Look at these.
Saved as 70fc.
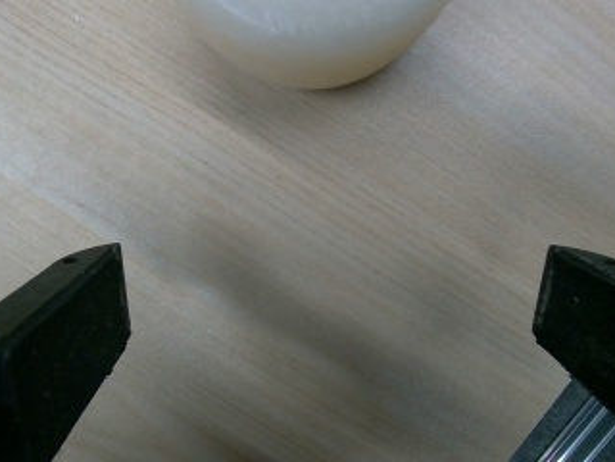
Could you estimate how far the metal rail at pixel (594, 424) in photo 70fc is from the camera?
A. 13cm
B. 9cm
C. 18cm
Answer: A
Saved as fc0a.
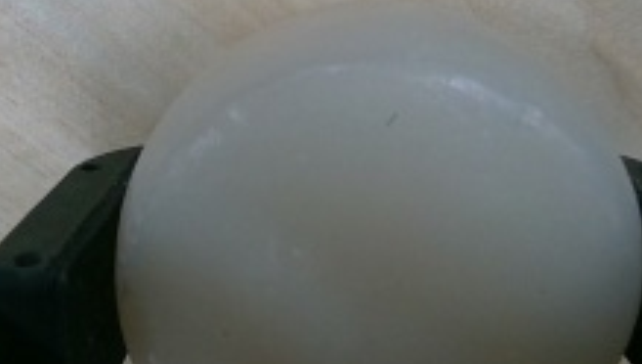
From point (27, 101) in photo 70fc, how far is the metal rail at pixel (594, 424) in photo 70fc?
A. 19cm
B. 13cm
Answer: A
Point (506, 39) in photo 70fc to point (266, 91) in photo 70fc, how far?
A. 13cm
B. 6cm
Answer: B
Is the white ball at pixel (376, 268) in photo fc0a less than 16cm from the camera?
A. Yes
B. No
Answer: A
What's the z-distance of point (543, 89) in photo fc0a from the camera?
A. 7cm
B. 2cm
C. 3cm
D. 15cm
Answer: A
